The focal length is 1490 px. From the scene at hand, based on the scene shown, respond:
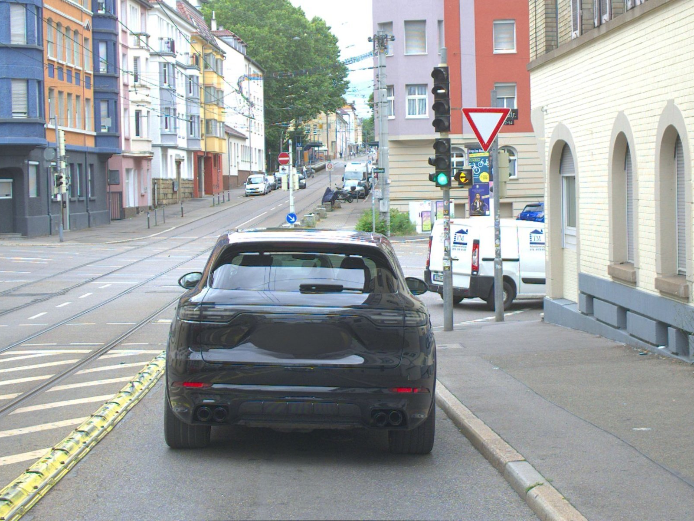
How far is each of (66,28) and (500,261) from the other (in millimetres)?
46663

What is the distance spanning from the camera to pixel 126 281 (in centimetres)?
3891

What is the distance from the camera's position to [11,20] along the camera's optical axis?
6539cm

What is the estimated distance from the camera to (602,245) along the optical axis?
21.8 meters

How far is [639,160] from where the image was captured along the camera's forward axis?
20.0 metres

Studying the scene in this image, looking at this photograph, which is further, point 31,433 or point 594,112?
point 594,112

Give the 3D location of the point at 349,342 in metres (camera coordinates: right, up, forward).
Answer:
(0.02, -0.54, 9.90)

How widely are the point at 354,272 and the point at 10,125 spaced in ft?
189

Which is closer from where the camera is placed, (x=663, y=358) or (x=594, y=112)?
(x=663, y=358)

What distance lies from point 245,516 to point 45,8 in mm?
60259

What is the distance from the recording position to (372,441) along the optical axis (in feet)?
35.0

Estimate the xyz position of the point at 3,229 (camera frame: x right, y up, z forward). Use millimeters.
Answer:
(-15444, 1365, 66541)

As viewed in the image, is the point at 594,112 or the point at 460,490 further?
the point at 594,112

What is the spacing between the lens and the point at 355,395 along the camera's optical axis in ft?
32.4

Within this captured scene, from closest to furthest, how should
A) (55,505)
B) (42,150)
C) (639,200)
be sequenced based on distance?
(55,505)
(639,200)
(42,150)

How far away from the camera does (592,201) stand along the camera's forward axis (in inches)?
882

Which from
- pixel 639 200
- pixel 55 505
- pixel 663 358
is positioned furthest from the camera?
pixel 639 200

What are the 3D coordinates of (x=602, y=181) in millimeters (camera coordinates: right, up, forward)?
(3718, 1147, 21694)

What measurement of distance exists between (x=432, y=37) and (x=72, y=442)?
68325 mm

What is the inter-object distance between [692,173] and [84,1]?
63349 millimetres

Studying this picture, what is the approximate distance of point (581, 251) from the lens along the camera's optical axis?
2478cm

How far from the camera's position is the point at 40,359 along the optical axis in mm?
18941

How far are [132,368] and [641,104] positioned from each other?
724cm
